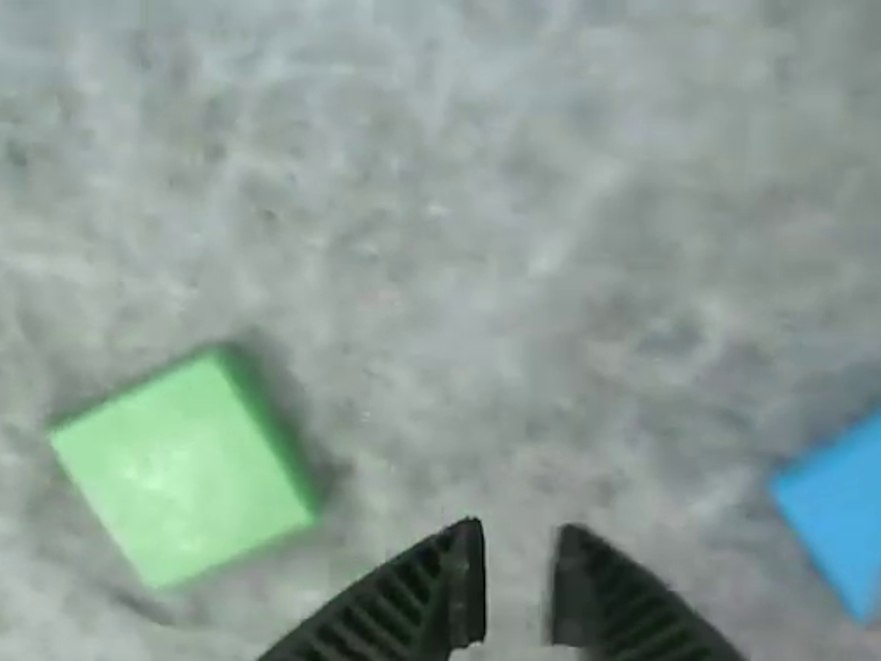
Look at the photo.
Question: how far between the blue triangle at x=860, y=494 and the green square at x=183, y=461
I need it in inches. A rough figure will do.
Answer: Around 5 in

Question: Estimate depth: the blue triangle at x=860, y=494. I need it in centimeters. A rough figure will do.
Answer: Around 15 cm

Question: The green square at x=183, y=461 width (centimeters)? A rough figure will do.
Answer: Around 4 cm

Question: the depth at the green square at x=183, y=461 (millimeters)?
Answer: Around 146 mm

